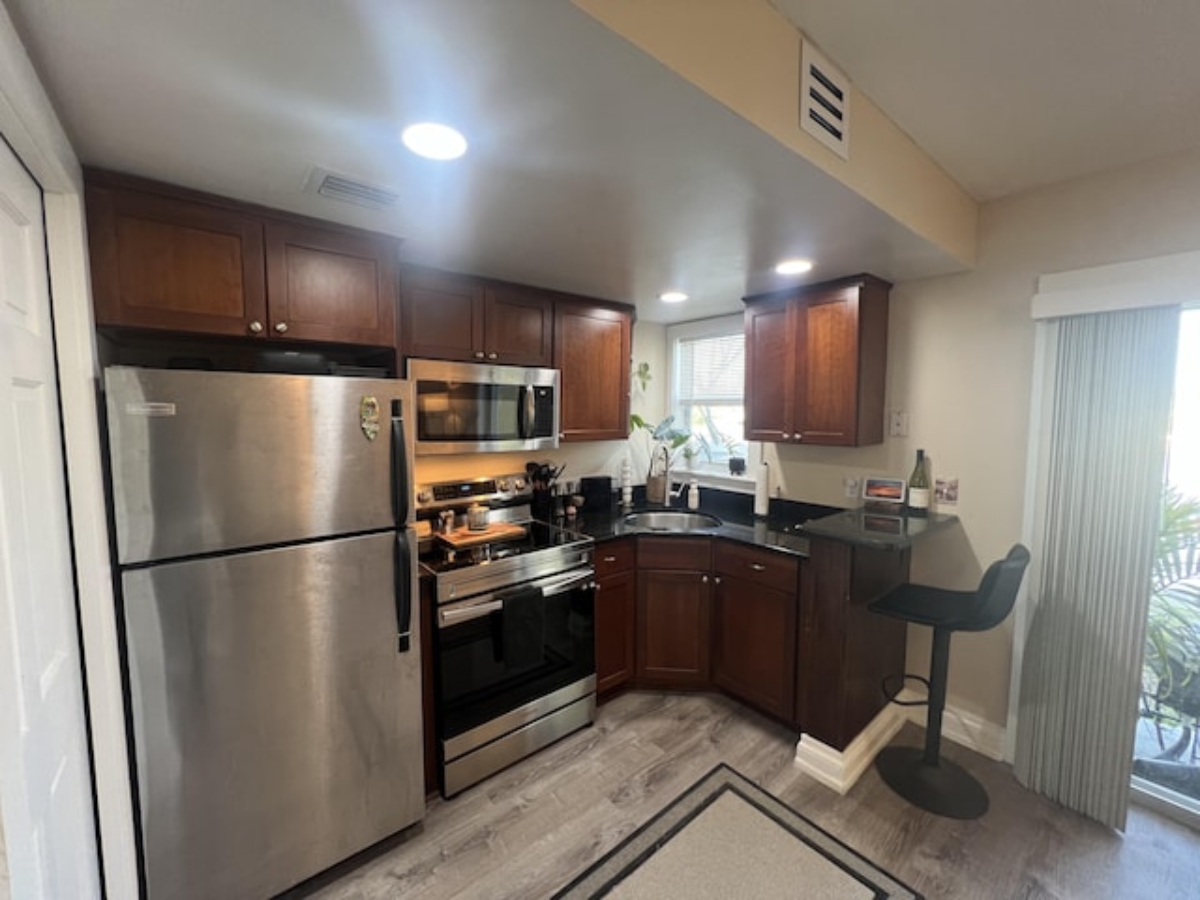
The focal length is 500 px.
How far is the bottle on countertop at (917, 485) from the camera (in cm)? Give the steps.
Endpoints: (919, 448), (919, 514)
True size ≈ 32.8 cm
Size in pixels = 514 − 448 = 66 px
Distance from the camera = focal length × true size / size in pixels = 500 × 32.8 / 66 = 248.5 cm
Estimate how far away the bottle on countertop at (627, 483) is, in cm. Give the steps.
Endpoints: (626, 458), (627, 508)
True size ≈ 34.0 cm
Size in pixels = √((627 − 626)² + (508 − 458)²) = 50 px
Distance from the camera = focal length × true size / size in pixels = 500 × 34.0 / 50 = 340.0 cm
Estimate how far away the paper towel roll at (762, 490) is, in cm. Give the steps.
Endpoints: (763, 463), (761, 517)
True size ≈ 33.4 cm
Size in pixels = √((763 − 761)² + (517 − 463)²) = 54 px
Distance from the camera = focal length × true size / size in pixels = 500 × 33.4 / 54 = 309.3 cm
